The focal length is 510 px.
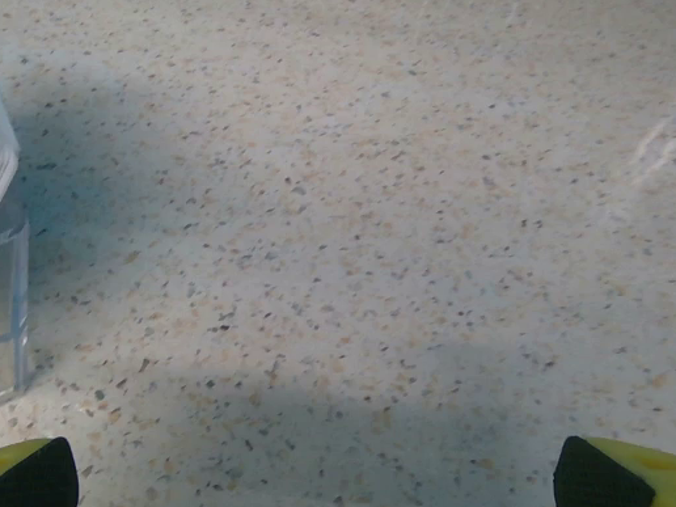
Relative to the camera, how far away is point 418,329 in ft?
0.591

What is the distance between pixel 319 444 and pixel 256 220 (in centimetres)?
8.8

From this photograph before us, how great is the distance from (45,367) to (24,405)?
1.3 centimetres

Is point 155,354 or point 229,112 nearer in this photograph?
point 155,354

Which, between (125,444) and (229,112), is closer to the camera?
(125,444)

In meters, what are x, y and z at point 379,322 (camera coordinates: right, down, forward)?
(0.014, 0.024, 0.179)

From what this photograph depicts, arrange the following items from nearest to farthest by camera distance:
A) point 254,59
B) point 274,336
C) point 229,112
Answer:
point 274,336, point 229,112, point 254,59

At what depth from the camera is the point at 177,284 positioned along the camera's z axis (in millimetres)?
176

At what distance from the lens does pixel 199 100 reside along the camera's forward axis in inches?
9.31

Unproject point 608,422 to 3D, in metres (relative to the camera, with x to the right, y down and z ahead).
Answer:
(0.089, 0.056, 0.170)

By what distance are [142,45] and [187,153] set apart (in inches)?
3.28

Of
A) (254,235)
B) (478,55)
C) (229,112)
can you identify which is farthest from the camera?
(478,55)

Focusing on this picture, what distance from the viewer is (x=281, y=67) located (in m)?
0.261

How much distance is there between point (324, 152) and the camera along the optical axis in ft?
0.746

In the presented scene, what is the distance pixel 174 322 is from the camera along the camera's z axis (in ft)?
0.547

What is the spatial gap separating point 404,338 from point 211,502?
0.081 m

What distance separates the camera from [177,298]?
17.2 centimetres

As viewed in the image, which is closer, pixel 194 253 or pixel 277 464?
pixel 277 464

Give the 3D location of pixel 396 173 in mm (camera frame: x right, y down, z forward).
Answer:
(25, -34, 226)

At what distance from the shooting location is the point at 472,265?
202mm

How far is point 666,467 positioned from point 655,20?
368 millimetres

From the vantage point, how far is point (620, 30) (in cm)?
33.7

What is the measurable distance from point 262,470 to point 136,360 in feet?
0.172
